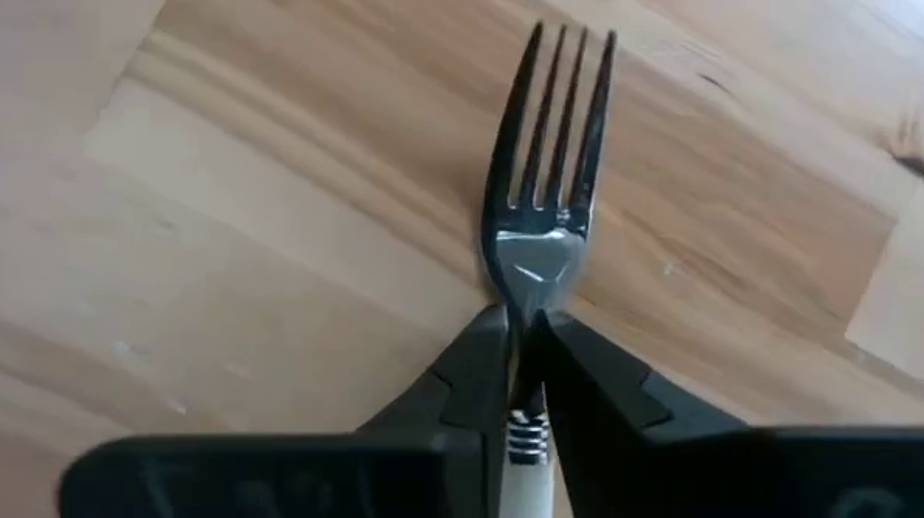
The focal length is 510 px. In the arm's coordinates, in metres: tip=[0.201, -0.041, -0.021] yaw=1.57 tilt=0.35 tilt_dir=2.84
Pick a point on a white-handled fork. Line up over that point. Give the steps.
White-handled fork: pixel (548, 193)
Where the gripper would land: (530, 326)
Error right in the image: about 0.002 m
Error up in the image: about 0.028 m
Image right, in the arm's axes = (cos(yaw), sin(yaw)) = (cos(1.57), sin(1.57)) = (0.001, 1.000)
Image up, in the arm's axes = (-sin(yaw), cos(yaw)) = (-1.000, 0.001)
Move = error right * image right + error up * image up = 0.002 * (0.001, 1.000) + 0.028 * (-1.000, 0.001) = (-0.028, 0.002) m
Goal = tip + move = (0.201, -0.041) + (-0.028, 0.002) = (0.173, -0.039) m
Length of the move = sqrt((-0.028)^2 + 0.002^2) = 0.028 m
Lined up already (within 0.02 m)? 0.028 >= 0.02, so no
